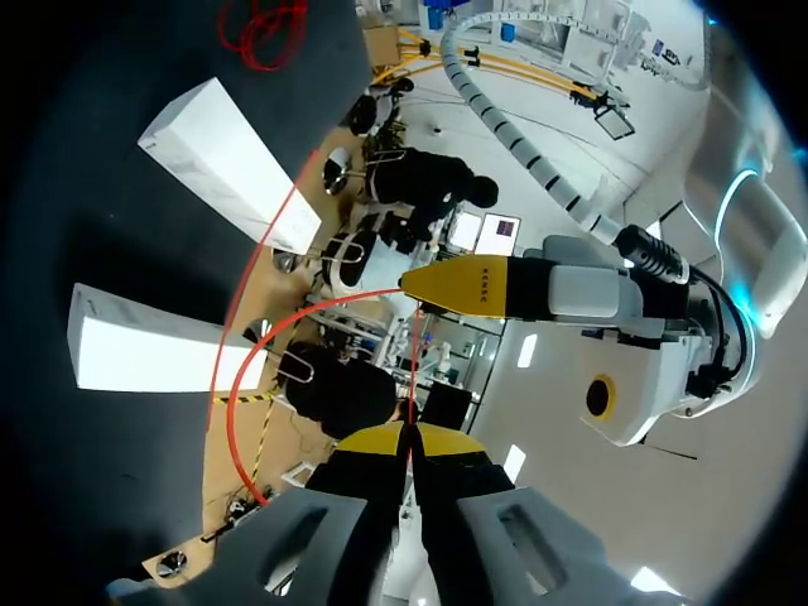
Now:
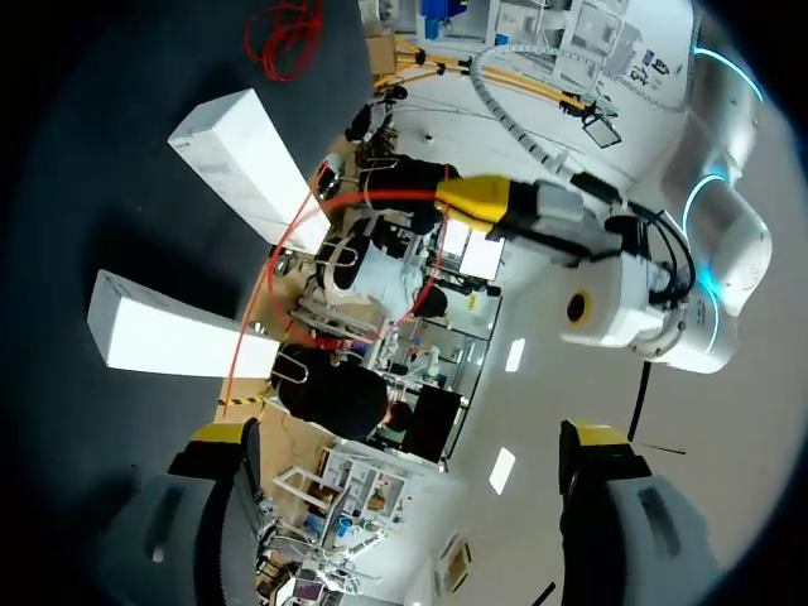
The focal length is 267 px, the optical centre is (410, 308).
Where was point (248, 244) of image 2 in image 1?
[234, 244]
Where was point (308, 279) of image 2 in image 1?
[315, 276]
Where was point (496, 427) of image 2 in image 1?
[508, 424]
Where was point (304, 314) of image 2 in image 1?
[313, 311]
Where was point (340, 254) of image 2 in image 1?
[346, 250]
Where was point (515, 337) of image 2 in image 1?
[528, 333]
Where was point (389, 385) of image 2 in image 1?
[398, 383]
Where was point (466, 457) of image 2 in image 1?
hidden
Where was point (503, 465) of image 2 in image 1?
[513, 462]
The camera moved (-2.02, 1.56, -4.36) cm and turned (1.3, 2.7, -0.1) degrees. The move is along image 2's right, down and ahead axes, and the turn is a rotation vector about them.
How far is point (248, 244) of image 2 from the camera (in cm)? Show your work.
Same point in image 1: (234, 244)
Lens distortion: too large to triangulate
Estimated depth: about 37.5 cm
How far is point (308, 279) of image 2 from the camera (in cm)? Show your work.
Same point in image 1: (315, 276)
Lens distortion: small
With the camera's turn undone = (315, 276) rotated by (-1.3, -2.7, 0.1) degrees = (301, 281)
Disparity in x = 301 - 308 = -7 px, too small to triangulate
Estimated depth: about 203.7 cm
